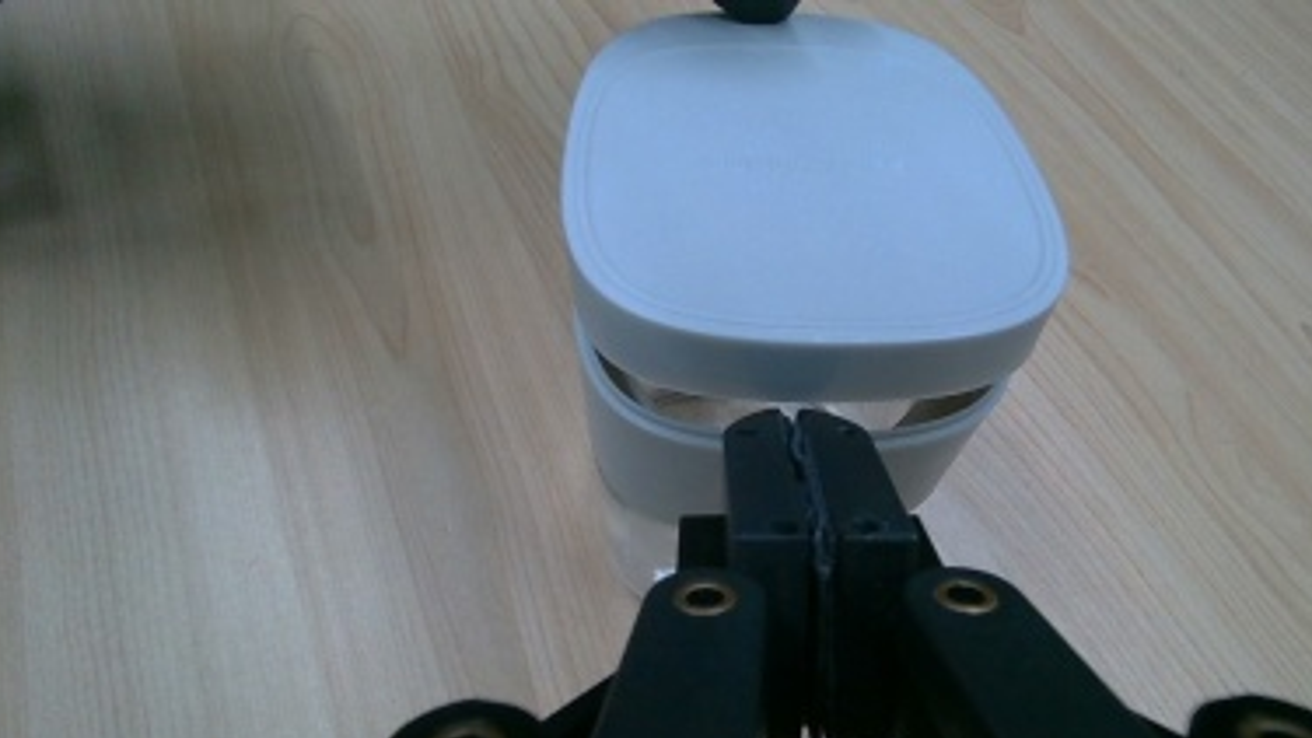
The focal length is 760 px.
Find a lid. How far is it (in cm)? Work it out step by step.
Position in the image: (813, 225)
Edges: (565, 206), (1051, 206)
Size in pixels = 1051 - 565 = 486 px
True size ≈ 8.1 cm
Depth = focal length * true size / size in pixels = 760 * 8.1 / 486 = 12.7 cm
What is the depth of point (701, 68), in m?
0.139
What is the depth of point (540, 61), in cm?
30.1
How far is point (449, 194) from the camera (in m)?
0.265
